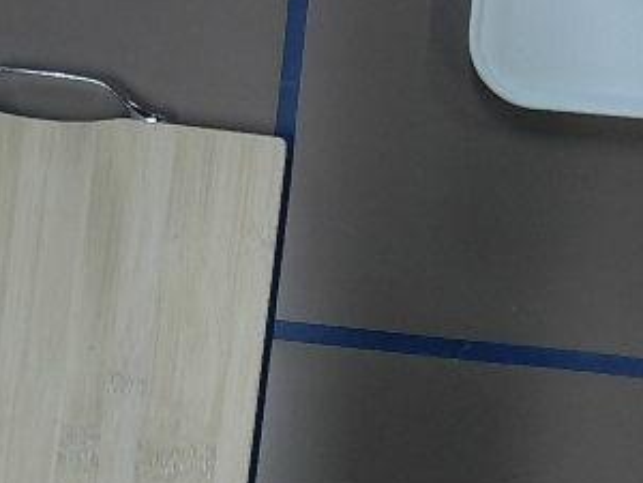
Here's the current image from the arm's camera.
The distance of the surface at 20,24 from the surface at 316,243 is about 7.1 in.
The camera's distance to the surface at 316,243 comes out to 19.2 in.
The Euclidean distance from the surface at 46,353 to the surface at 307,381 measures 5.0 in.
